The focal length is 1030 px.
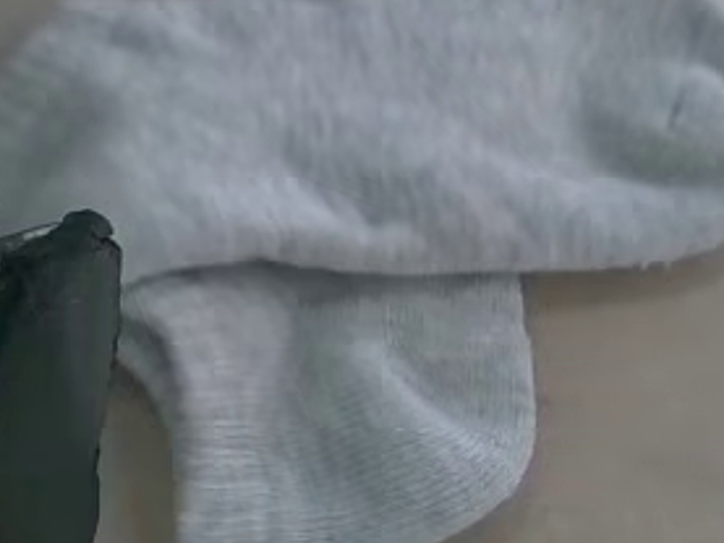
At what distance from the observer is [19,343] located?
7.6cm

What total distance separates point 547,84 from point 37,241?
5.84 inches

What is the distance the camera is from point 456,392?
168mm

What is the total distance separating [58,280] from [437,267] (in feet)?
0.35

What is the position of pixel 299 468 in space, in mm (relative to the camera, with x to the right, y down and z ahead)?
(-9, 29, 157)

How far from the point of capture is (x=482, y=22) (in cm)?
22.5

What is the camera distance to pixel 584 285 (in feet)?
0.60

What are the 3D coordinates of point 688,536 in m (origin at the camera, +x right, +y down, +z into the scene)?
(0.048, 0.039, 0.156)

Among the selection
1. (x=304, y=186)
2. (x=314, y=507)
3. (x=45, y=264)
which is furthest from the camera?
(x=304, y=186)

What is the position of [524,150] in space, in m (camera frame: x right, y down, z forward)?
(0.032, -0.024, 0.202)

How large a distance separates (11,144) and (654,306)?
121mm

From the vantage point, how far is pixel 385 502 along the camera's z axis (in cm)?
15.5

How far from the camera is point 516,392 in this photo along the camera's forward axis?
169 mm

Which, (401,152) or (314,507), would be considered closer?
(314,507)

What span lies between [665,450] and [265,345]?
0.214 ft

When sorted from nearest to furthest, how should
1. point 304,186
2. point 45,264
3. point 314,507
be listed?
point 45,264
point 314,507
point 304,186

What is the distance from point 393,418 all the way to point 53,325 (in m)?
0.09

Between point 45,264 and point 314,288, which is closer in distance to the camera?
point 45,264

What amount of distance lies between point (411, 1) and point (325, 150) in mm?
51

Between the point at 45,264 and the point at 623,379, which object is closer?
the point at 45,264

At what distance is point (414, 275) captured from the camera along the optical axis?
181 millimetres

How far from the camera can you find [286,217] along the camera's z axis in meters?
0.18

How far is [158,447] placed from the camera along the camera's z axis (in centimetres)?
15.7
